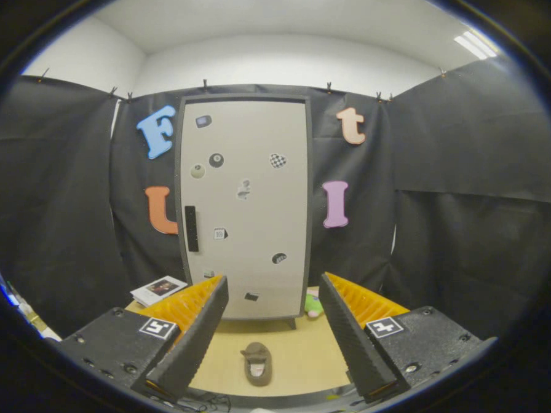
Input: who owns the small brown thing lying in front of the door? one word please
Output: unknown
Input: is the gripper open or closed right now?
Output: it's open, with a wide gap between the jaws.
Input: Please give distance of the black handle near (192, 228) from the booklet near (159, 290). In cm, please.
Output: Estimated: 52.2 centimetres.
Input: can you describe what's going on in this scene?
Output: a pale cabinet covered in small stickers stands on a light wooden surface, with black fabric hung behind and around it. colorful letters are on the fabric on both sides of it, and a small brown shoe-like item sits in front. the two jaws of a gripper reach in from the bottom of the view.
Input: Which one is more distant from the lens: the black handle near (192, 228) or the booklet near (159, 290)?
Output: Probably the booklet.
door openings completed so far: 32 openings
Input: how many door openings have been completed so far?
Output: 32 openings have been completed so far.
